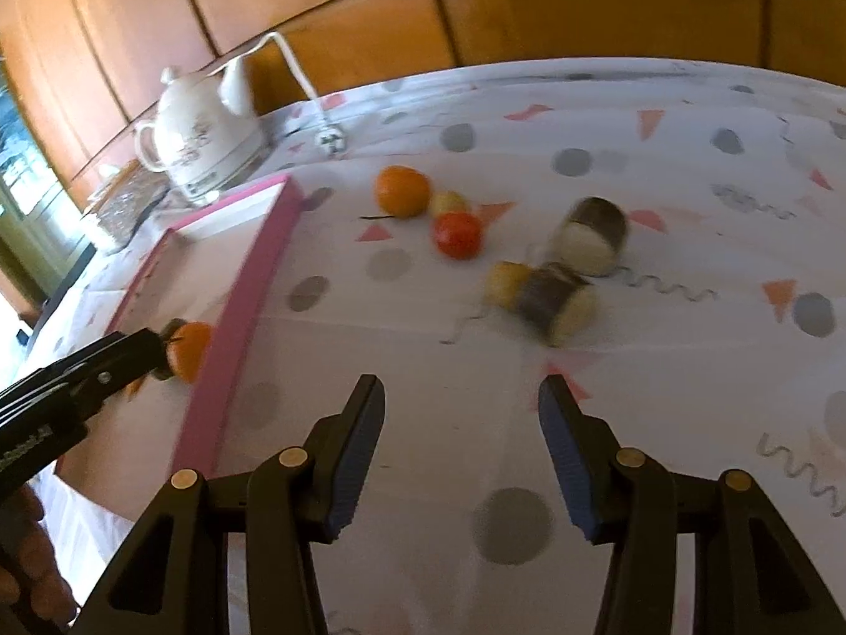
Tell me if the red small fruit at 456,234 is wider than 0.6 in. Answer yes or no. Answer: Yes.
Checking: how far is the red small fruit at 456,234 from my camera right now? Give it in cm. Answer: ~21.9 cm.
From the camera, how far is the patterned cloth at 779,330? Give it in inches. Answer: ~5.7 in.
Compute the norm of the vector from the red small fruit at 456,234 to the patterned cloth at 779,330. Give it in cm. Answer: ~18.7 cm.
